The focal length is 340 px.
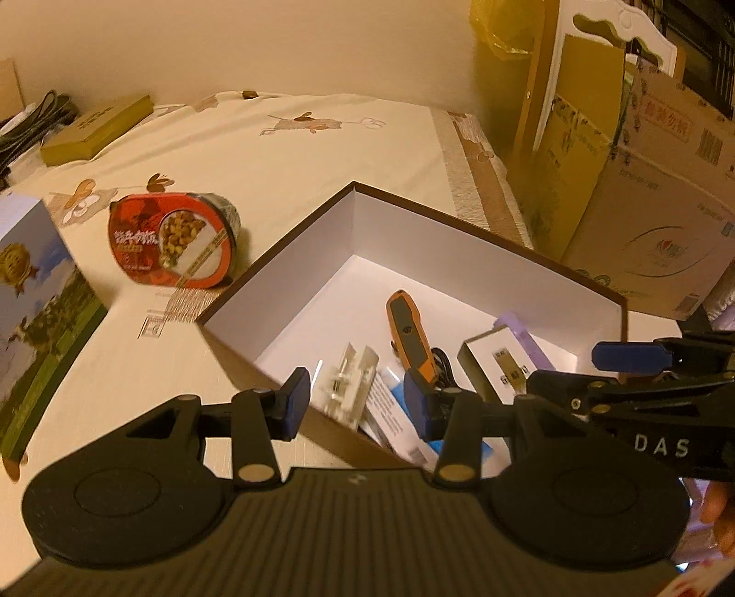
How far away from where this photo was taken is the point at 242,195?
584 millimetres

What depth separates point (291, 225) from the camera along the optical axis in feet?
1.73

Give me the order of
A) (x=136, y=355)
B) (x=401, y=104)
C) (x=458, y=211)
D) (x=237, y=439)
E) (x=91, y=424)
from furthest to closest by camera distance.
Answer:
1. (x=401, y=104)
2. (x=458, y=211)
3. (x=136, y=355)
4. (x=91, y=424)
5. (x=237, y=439)

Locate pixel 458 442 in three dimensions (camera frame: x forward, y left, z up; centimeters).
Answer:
(7.2, -2.4, -3.5)

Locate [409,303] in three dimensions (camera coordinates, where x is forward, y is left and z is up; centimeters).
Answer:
(39.0, -6.0, -1.3)

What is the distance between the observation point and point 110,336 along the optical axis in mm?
376

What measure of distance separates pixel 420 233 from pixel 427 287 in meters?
0.08

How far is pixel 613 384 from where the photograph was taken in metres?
0.11

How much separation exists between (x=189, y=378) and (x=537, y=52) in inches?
30.10

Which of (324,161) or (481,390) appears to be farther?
(324,161)

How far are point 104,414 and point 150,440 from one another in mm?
365

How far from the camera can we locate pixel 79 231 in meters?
0.52

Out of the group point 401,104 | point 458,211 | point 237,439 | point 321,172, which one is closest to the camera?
point 237,439

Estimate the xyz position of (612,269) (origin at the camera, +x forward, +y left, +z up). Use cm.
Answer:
(44.6, -41.6, 3.6)

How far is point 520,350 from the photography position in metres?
0.34

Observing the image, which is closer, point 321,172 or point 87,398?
point 87,398

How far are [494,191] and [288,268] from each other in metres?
0.45

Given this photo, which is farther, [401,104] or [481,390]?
[401,104]

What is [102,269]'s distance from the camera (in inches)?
17.93

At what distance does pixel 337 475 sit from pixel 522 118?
708 millimetres

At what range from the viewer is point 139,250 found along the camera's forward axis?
408 mm

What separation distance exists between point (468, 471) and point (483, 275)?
34.6 cm

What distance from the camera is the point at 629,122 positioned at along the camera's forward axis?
0.936 ft
